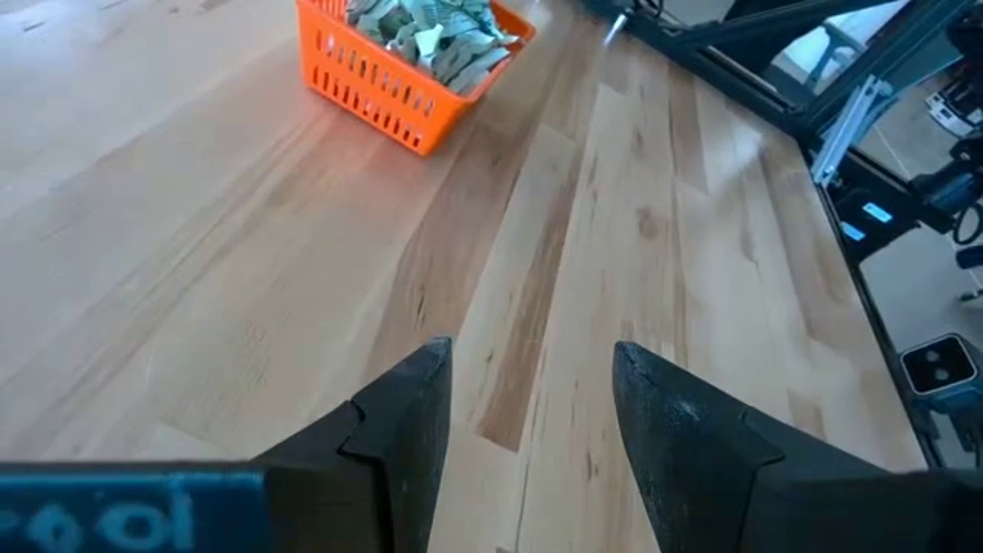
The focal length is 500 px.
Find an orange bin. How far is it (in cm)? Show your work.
Position in the image: (354, 71)
Edge pixels: (301, 47), (467, 108)
Size in the image = √((467 - 301)² + (108 - 47)²) = 177 px
Real size ≈ 10.5 cm
Distance from the camera = focal length · real size / size in the image = 500 · 10.5 / 177 = 29.7 cm
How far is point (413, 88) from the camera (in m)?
0.273
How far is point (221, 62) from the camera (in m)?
0.286
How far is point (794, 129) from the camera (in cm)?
69.8
